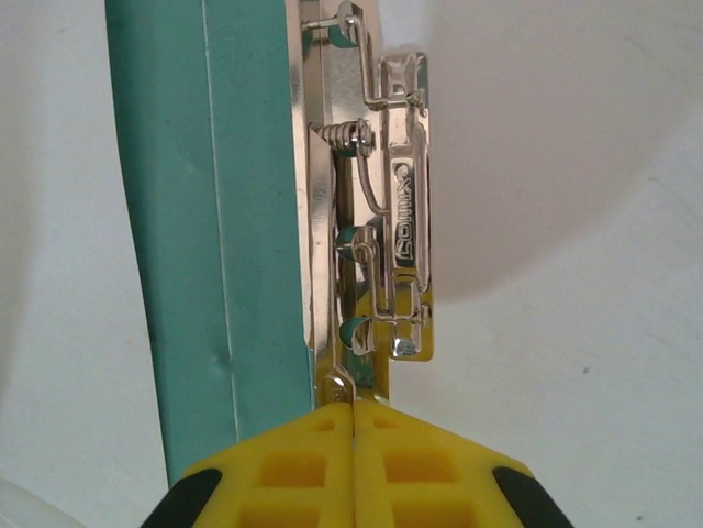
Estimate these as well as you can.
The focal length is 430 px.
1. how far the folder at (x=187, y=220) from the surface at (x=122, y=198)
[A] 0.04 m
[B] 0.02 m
[B] 0.02 m
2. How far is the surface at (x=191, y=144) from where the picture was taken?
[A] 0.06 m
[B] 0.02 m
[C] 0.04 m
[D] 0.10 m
[D] 0.10 m
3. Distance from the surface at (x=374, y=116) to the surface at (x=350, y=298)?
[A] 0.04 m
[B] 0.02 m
[A] 0.04 m
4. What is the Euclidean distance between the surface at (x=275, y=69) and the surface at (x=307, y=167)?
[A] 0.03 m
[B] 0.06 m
[A] 0.03 m
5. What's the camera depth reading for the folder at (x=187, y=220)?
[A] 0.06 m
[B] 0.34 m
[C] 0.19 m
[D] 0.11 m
[D] 0.11 m
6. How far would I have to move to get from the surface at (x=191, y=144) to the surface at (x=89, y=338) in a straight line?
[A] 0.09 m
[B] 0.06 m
[B] 0.06 m
